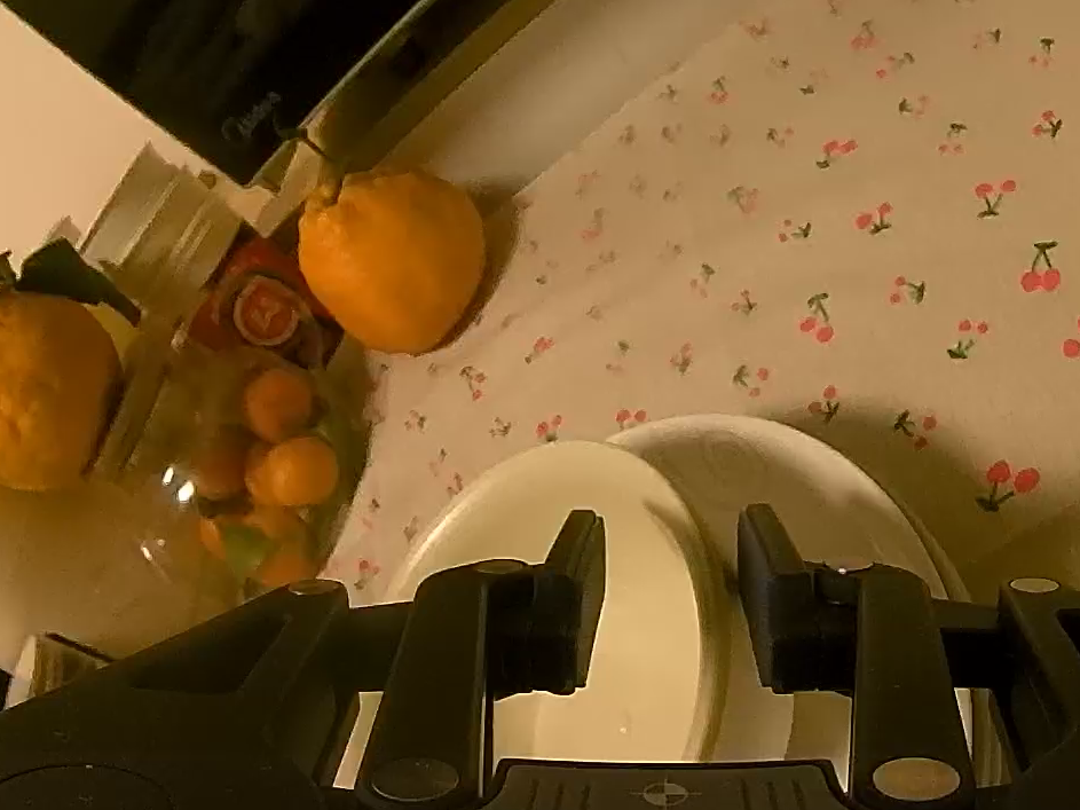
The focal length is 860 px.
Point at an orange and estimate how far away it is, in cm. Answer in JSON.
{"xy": [388, 249], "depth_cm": 38.8}
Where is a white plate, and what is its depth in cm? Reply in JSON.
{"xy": [840, 502], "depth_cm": 16.3}
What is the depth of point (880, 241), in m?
0.28
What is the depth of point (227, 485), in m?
0.40
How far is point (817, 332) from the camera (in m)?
0.28
